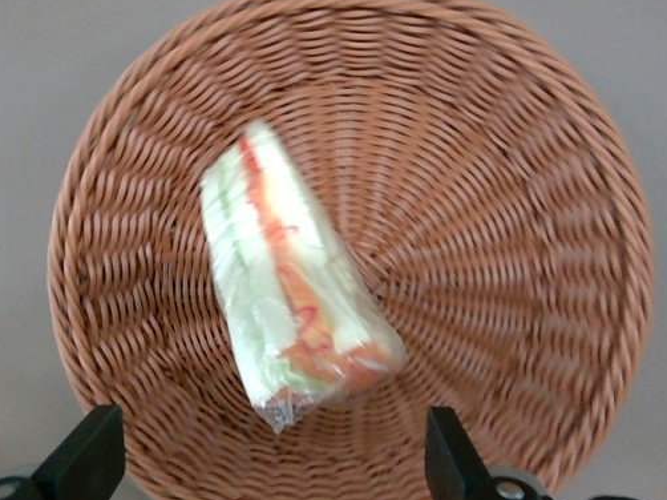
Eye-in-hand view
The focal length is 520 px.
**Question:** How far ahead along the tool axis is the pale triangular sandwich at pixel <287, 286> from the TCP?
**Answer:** around 32 mm

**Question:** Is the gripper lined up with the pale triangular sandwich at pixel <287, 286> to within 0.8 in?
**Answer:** no

